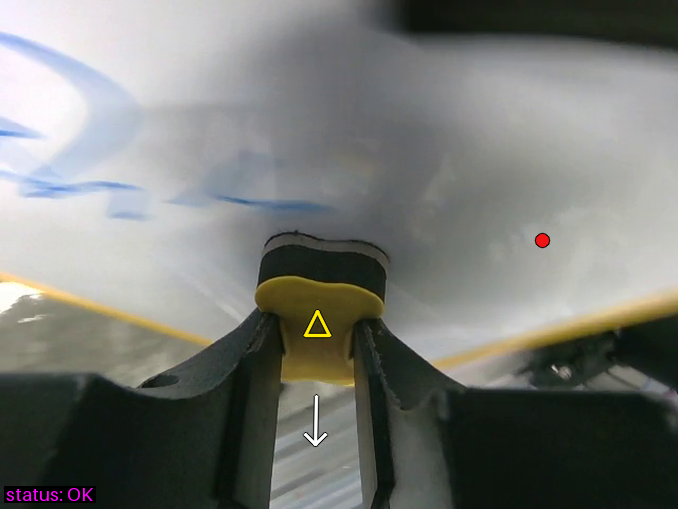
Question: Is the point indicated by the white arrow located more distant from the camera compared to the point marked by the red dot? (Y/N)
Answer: Y

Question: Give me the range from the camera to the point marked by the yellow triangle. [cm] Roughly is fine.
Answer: 13 centimetres

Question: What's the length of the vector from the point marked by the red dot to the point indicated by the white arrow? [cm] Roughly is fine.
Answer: 21 centimetres

